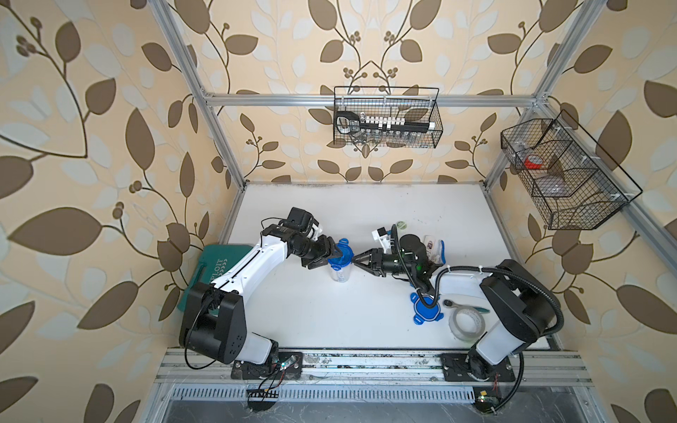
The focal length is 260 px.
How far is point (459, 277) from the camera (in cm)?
58.3
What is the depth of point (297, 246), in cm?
65.2
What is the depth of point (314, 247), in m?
0.740
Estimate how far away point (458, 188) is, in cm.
121.6
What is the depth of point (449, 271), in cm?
62.3
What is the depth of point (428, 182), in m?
1.257
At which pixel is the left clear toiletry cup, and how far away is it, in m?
(342, 275), 0.871 m
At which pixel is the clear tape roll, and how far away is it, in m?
(467, 324), 0.831 m
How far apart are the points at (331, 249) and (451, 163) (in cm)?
74.1
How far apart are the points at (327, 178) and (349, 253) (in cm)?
50.4
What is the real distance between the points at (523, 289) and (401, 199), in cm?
70.4
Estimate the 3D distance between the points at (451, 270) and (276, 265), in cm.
41.0
